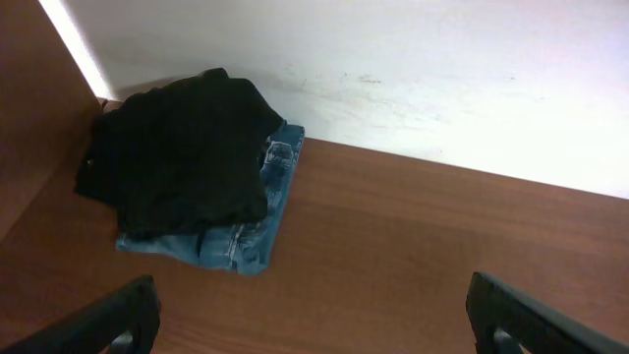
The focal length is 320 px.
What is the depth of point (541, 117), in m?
0.544
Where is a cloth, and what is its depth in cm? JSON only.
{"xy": [232, 247], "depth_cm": 46.0}
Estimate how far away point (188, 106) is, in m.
0.445
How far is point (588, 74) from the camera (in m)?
0.469
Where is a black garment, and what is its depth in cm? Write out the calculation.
Pixel: (169, 168)
Edge pixels: (176, 82), (181, 231)
Apparent size = √((181 − 176)² + (231 − 82)²) = 149 px
True size ≈ 22.0 cm
Distance from the camera = focal length × true size / apparent size = 320 × 22.0 / 149 = 47.2 cm
